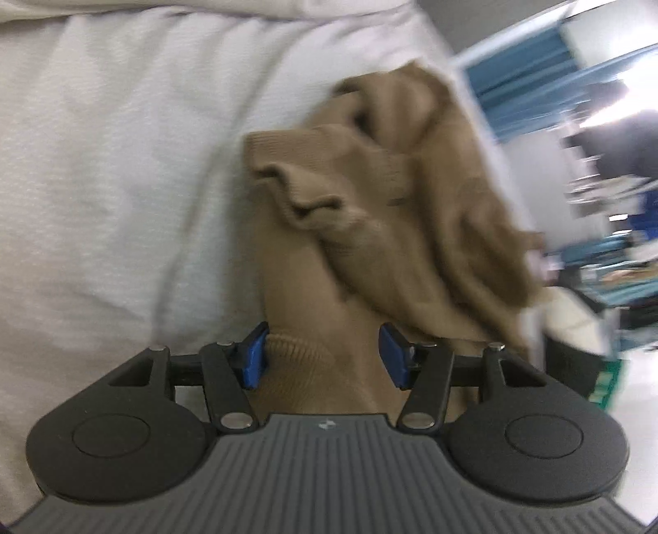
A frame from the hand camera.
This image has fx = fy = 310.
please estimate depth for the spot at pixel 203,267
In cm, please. 17.6
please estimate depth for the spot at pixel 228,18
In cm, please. 23.4
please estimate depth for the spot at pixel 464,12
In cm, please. 101.8
